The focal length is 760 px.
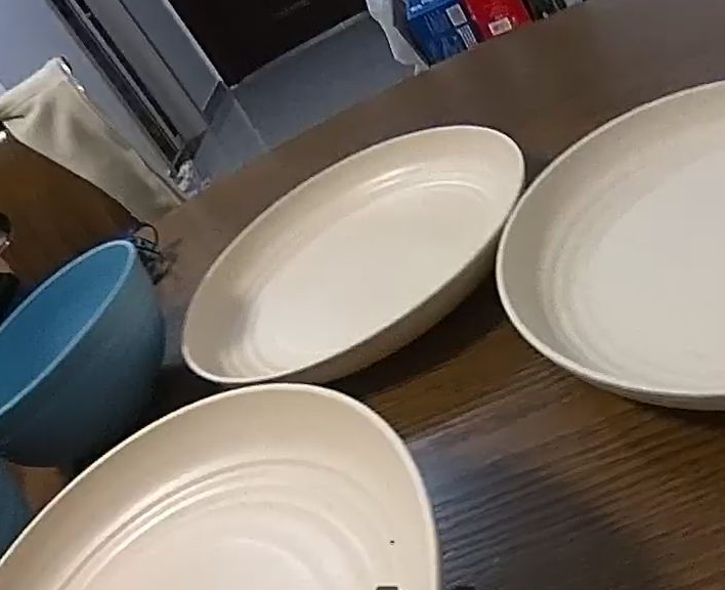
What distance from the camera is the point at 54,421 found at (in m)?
0.374

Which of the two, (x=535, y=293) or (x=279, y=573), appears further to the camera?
(x=535, y=293)

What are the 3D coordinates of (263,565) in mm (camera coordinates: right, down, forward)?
(-27, 71, 193)

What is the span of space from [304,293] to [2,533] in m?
0.207

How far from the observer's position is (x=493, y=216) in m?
0.371

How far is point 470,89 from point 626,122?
230 millimetres

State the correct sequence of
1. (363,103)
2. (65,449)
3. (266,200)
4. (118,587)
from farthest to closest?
(363,103) > (266,200) > (65,449) > (118,587)

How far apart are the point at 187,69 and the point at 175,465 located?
15.844ft

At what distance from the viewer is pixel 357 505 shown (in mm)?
185

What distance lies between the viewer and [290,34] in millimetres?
4834

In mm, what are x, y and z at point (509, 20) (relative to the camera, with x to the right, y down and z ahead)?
(360, -716, 1852)

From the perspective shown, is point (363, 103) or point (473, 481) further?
point (363, 103)

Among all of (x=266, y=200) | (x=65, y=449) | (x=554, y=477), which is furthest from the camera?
(x=266, y=200)

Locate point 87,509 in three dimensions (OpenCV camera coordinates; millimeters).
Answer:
(-92, 67, 233)

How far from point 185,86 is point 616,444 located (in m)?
4.610

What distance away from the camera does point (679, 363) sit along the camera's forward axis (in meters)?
0.248

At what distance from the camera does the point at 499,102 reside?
51.5cm

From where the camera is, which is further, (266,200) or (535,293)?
(266,200)

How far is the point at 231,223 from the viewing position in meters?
0.596

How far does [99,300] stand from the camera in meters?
0.479

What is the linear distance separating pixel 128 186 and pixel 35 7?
2.926 metres

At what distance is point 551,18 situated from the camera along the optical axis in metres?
0.607

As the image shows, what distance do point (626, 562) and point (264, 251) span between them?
316 mm
